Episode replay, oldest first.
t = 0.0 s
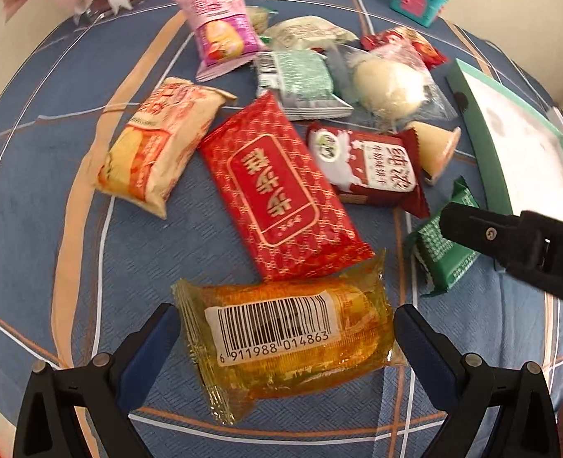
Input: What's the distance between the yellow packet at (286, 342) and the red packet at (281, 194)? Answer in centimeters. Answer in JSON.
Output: {"result_cm": 7.2}
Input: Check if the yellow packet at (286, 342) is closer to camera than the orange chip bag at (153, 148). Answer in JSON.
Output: {"result": true}
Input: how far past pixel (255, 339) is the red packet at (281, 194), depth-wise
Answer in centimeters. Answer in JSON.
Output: {"result_cm": 3.5}
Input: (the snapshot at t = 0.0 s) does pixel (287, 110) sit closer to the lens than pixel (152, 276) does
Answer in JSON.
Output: {"result": false}
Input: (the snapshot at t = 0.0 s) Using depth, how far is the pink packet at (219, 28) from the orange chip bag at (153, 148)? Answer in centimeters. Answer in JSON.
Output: {"result_cm": 12.3}
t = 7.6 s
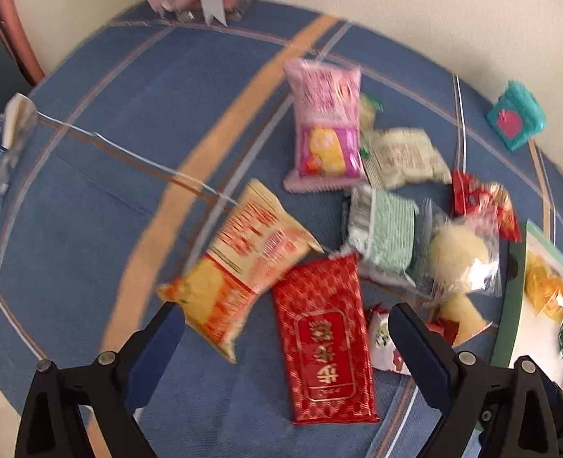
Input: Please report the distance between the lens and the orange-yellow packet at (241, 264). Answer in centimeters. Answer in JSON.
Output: {"result_cm": 13.9}
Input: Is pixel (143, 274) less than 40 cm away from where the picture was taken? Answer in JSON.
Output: {"result": true}
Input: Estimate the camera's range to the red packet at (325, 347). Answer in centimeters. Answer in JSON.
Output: {"result_cm": 14.2}
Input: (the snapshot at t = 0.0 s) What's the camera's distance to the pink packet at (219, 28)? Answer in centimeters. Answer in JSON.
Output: {"result_cm": 15.1}
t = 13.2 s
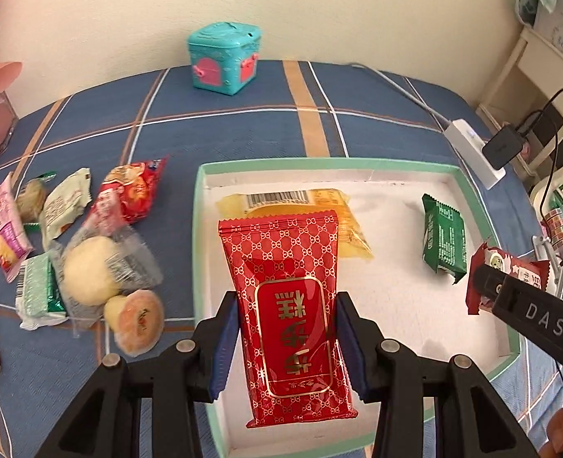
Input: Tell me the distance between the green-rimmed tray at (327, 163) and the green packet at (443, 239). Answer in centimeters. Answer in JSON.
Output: {"result_cm": 12.6}
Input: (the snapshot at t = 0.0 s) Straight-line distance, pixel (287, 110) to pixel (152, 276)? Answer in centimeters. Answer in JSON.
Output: {"result_cm": 13.5}
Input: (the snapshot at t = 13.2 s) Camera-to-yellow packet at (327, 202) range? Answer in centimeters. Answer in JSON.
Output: {"result_cm": 17.5}
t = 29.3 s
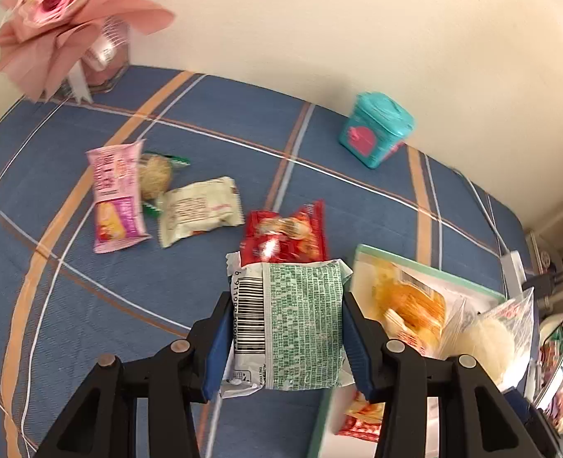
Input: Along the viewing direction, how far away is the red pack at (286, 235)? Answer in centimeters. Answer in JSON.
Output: {"result_cm": 22.0}
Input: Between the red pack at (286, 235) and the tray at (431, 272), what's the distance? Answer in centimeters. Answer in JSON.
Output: {"result_cm": 18.1}
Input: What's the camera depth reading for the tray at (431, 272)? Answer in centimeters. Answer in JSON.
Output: {"result_cm": 25.9}
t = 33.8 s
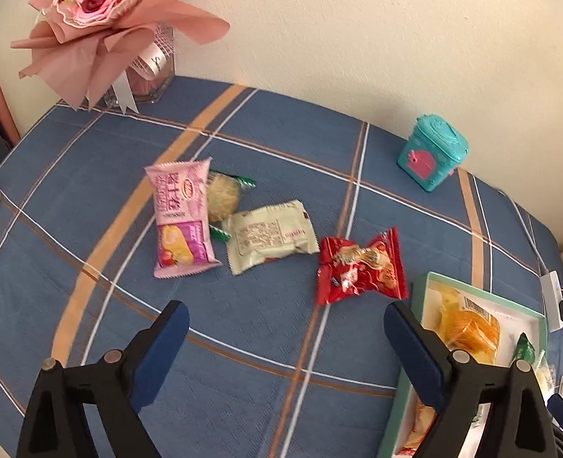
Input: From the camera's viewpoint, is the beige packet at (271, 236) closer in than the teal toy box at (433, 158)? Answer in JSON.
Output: {"result": true}
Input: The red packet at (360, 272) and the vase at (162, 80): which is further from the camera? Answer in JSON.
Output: {"result": "vase"}
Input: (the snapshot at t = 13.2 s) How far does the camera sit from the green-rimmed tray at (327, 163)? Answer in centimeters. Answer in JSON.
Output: {"result_cm": 22.3}
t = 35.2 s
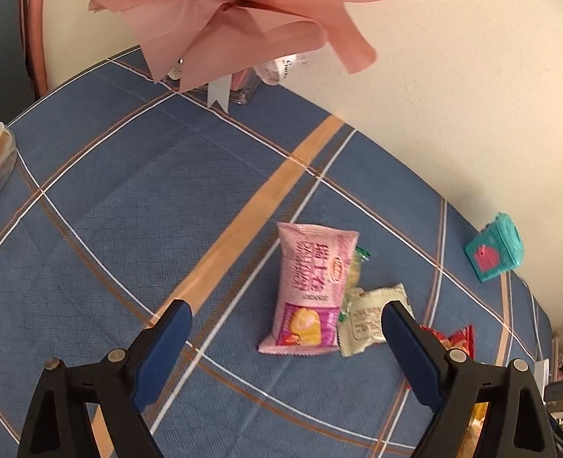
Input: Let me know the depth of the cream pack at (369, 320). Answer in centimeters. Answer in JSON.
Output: {"result_cm": 20.6}
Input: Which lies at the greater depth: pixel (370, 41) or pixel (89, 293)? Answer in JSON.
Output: {"result": "pixel (370, 41)"}
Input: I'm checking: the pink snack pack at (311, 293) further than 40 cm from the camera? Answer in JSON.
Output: {"result": false}
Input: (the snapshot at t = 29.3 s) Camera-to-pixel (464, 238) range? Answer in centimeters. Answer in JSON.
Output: {"result_cm": 33.2}
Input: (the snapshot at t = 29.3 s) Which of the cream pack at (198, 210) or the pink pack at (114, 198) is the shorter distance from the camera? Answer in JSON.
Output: {"result": "pink pack"}
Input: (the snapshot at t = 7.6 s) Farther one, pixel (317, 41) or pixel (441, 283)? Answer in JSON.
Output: {"result": "pixel (317, 41)"}
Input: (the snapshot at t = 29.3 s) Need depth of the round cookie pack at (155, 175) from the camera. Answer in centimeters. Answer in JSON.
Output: {"result_cm": 23.8}
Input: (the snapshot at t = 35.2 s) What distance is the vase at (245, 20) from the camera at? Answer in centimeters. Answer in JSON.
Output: {"result_cm": 16.8}
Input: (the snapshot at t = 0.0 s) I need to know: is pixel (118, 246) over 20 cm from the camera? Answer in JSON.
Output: {"result": false}
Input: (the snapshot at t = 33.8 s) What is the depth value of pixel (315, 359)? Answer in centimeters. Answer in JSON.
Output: {"result_cm": 20.0}
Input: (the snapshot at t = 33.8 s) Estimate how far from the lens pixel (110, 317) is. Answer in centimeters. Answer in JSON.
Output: {"result_cm": 18.7}
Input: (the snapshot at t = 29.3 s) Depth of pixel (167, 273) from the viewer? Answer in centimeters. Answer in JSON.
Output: {"result_cm": 21.7}
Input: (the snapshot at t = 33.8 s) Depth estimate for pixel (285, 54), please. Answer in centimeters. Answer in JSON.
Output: {"result_cm": 33.4}
